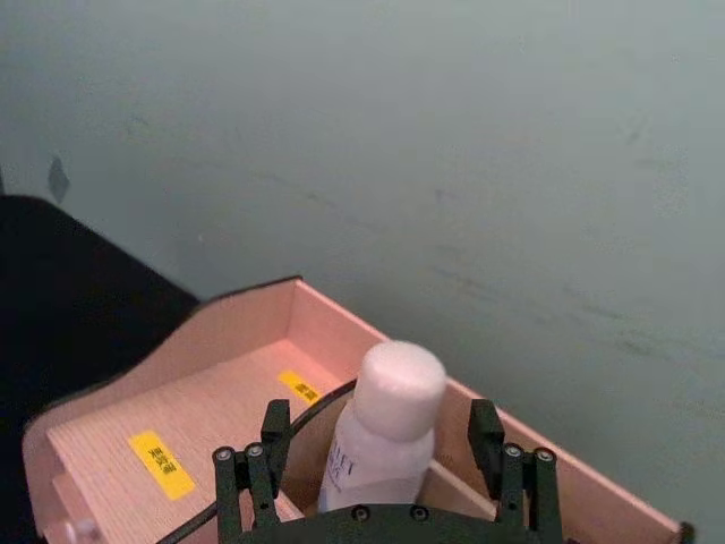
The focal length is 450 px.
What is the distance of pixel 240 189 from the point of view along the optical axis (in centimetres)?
46.4

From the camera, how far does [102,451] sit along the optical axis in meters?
0.238

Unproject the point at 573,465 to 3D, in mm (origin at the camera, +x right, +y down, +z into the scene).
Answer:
(109, 99, 226)

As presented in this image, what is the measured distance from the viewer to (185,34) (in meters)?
0.453

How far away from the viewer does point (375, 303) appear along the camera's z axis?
401 mm

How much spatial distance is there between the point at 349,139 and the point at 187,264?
11.47 inches

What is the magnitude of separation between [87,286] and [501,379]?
0.474 m

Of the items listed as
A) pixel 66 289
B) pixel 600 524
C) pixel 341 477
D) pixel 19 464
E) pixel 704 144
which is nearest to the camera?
pixel 341 477

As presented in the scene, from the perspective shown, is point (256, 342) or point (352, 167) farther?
point (352, 167)

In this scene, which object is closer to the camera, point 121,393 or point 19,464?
point 121,393

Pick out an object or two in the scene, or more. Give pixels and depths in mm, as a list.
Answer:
- white facial cleanser [385, 414]: 172 mm
- pink tiered storage box [171, 414]: 271 mm

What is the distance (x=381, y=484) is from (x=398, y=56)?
0.289m

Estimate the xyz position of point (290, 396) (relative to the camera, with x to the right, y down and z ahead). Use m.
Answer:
(-0.048, 0.085, 0.307)

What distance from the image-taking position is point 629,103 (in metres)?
0.257

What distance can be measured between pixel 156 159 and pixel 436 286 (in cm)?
38.1

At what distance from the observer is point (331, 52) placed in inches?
14.23

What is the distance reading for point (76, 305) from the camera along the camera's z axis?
488 millimetres

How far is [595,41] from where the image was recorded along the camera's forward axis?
0.259 meters
